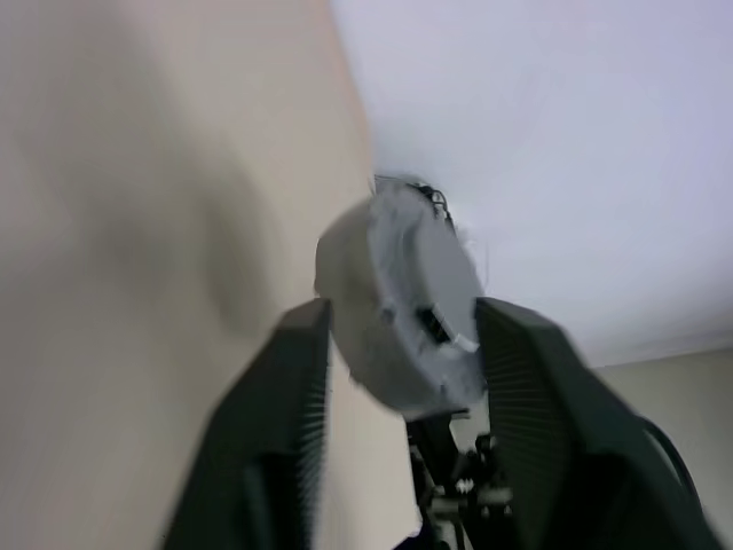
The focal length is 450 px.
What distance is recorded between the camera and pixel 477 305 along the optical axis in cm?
9.8

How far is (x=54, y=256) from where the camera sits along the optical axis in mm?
125

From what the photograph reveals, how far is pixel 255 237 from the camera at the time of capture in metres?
0.254

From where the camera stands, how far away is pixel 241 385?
72mm

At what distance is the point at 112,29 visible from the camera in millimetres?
166

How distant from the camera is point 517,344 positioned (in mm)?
80

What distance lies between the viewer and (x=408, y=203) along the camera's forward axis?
143mm
